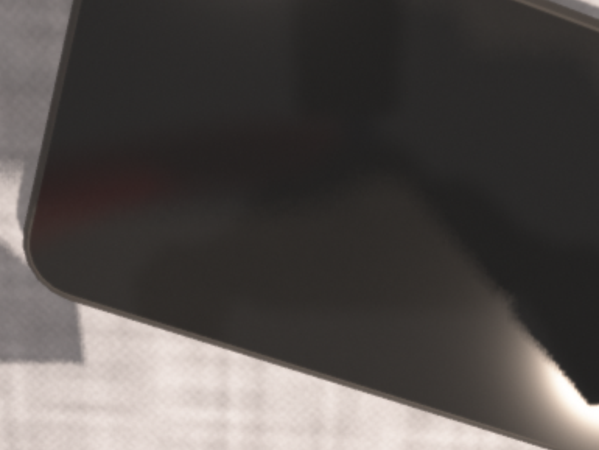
point-to-point distance pixel column 498, row 31–the phone at column 469, row 193: 2.6 cm
the phone at column 469, row 193 depth value: 10.1 cm
camera range to pixel column 498, row 31: 9.4 cm
pixel column 178, row 210 distance from lens: 10.6 cm
camera proximity pixel column 585, row 111 vs pixel column 105, row 327: pixel column 585, row 111
